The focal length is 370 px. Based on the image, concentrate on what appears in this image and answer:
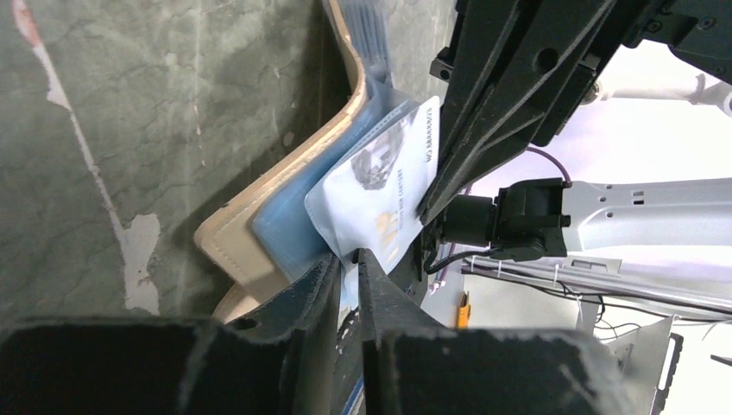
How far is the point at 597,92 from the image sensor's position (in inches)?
16.39

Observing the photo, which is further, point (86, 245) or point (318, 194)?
point (318, 194)

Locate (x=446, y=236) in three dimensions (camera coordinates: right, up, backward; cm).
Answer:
(10.1, -3.3, -46.1)

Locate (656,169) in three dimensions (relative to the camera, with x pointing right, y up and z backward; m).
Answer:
(0.486, 0.066, -0.614)

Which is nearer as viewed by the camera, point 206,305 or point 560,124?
point 206,305

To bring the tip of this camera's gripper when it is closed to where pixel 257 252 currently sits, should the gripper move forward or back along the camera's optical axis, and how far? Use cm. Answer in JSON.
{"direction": "back", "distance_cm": 2.4}

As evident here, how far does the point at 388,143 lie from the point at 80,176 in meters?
0.088

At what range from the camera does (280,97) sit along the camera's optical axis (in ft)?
0.527

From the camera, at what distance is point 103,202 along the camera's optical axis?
0.097m

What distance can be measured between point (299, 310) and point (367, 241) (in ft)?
0.214

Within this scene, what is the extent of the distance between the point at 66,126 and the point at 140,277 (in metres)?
0.045

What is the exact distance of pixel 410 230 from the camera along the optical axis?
0.571ft

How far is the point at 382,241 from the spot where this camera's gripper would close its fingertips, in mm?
15

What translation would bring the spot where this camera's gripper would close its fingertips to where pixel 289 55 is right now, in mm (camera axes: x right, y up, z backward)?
(-27, 85, -13)

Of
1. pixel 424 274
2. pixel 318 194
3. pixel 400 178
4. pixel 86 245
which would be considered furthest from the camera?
pixel 424 274

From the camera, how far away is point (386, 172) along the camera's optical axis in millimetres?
135

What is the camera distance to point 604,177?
2.136 ft

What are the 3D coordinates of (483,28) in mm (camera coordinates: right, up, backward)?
(47, 72, -146)

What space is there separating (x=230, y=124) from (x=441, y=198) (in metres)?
0.092

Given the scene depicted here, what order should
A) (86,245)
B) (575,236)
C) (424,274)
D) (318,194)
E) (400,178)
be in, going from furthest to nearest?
(424,274), (575,236), (400,178), (318,194), (86,245)

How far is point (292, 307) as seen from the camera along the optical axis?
8.5 cm

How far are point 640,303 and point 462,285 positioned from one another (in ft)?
1.121

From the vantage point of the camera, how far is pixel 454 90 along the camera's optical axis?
6.18 inches

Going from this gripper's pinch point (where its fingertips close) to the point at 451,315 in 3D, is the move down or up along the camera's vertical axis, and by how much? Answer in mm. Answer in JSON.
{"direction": "down", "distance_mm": 195}

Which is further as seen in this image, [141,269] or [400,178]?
[400,178]

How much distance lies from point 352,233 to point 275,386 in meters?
0.093

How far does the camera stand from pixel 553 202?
0.398 meters
